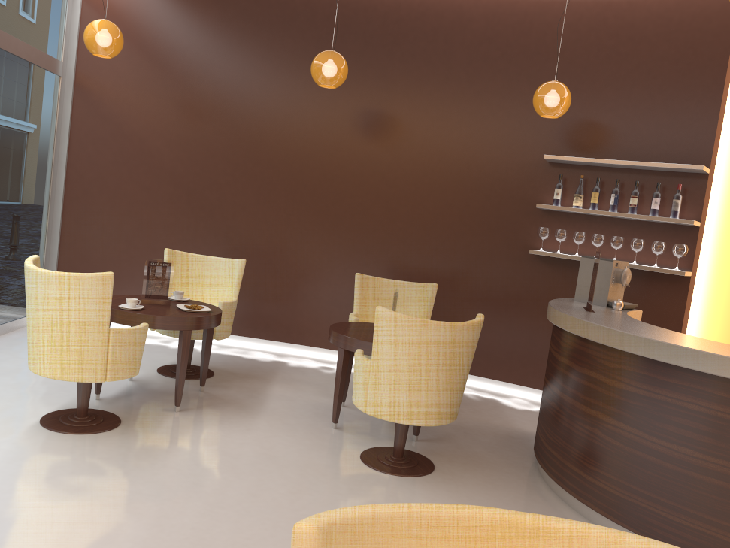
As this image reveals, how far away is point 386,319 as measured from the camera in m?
3.83

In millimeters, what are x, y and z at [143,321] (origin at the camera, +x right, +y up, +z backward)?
(-1488, -318, -4458)

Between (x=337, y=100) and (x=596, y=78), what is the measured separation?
8.08 ft

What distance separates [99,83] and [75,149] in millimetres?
719

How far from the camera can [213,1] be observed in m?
6.70

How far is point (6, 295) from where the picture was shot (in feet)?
20.1

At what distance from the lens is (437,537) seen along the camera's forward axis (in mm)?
1290

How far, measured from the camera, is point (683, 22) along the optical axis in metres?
5.71

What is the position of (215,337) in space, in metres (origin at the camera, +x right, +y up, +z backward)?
(-1.24, -0.53, -5.49)

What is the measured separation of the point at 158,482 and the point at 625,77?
507 centimetres

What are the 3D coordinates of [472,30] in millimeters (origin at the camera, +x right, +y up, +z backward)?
(1039, 2355, -6446)

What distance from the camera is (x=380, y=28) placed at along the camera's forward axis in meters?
6.62

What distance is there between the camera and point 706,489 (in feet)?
10.5

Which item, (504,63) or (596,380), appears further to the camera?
(504,63)

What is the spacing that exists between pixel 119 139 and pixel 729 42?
5699mm

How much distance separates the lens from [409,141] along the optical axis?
262 inches

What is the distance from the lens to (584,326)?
3812 millimetres

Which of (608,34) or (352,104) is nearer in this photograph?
(608,34)

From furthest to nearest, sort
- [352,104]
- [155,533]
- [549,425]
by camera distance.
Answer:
[352,104]
[549,425]
[155,533]

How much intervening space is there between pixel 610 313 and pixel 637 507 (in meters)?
1.36

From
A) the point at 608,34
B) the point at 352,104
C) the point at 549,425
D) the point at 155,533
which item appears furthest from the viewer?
the point at 352,104

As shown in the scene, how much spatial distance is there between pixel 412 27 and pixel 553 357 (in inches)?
150

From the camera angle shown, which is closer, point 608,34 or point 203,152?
point 608,34
